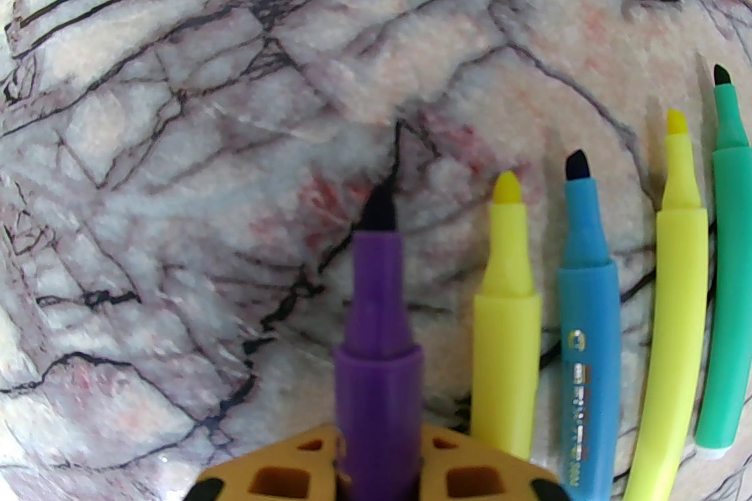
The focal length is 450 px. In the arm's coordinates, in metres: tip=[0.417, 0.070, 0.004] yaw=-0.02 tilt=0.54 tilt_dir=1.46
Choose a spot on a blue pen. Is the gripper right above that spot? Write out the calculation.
Blue pen: at (590, 300)
Going straight down, the gripper lands at: (389, 407)
Error right in the image ≈ 0.044 m
Error up in the image ≈ 0.024 m
Image right, in the arm's axes = (cos(yaw), sin(yaw)) = (cos(-0.02), sin(-0.02)) = (1.000, -0.020)
Image up, in the arm's axes = (-sin(yaw), cos(yaw)) = (0.020, 1.000)
Move = error right × image right + error up × image up = 0.044 × (1.000, -0.020) + 0.024 × (0.020, 1.000) = (0.044, 0.023) m
Target = tip + move = (0.417, 0.070) + (0.044, 0.023) = (0.461, 0.093) m
Length of the move = √(0.044² + 0.023²) = 0.050 m
Lined up (within 0.02 m)? 0.050 ≥ 0.02, so no
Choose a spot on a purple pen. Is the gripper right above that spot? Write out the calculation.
Purple pen: at (379, 360)
Going straight down, the gripper lands at: (389, 407)
Error right in the image ≈ -0.003 m
Error up in the image ≈ 0.022 m
Image right, in the arm's axes = (cos(yaw), sin(yaw)) = (cos(-0.02), sin(-0.02)) = (1.000, -0.020)
Image up, in the arm's axes = (-sin(yaw), cos(yaw)) = (0.020, 1.000)
Move = error right × image right + error up × image up = -0.003 × (1.000, -0.020) + 0.022 × (0.020, 1.000) = (-0.003, 0.022) m
Target = tip + move = (0.417, 0.070) + (-0.003, 0.022) = (0.414, 0.092) m
Length of the move = √((-0.003)² + 0.022²) = 0.022 m
Lined up (within 0.02 m)? 0.022 ≥ 0.02, so no
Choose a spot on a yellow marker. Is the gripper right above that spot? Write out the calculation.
Yellow marker: at (681, 222)
Going straight down, the gripper lands at: (389, 407)
Error right in the image ≈ 0.072 m
Error up in the image ≈ 0.039 m
Image right, in the arm's axes = (cos(yaw), sin(yaw)) = (cos(-0.02), sin(-0.02)) = (1.000, -0.020)
Image up, in the arm's axes = (-sin(yaw), cos(yaw)) = (0.020, 1.000)
Move = error right × image right + error up × image up = 0.072 × (1.000, -0.020) + 0.039 × (0.020, 1.000) = (0.073, 0.038) m
Target = tip + move = (0.417, 0.070) + (0.073, 0.038) = (0.490, 0.108) m
Length of the move = √(0.073² + 0.038²) = 0.082 m
Lined up (within 0.02 m)? 0.082 ≥ 0.02, so no
